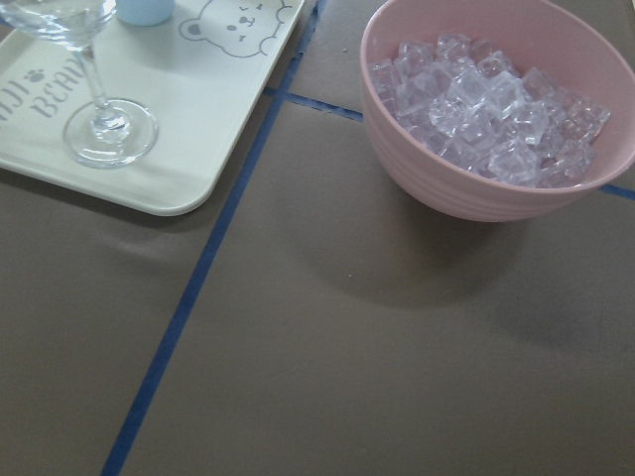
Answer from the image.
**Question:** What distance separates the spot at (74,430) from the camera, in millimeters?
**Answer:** 264 millimeters

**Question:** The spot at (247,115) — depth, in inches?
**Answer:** 14.9 inches

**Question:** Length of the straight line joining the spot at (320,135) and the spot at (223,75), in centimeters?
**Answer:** 10.6 centimeters

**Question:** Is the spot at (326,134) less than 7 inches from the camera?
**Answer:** no

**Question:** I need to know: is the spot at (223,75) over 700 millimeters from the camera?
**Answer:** no

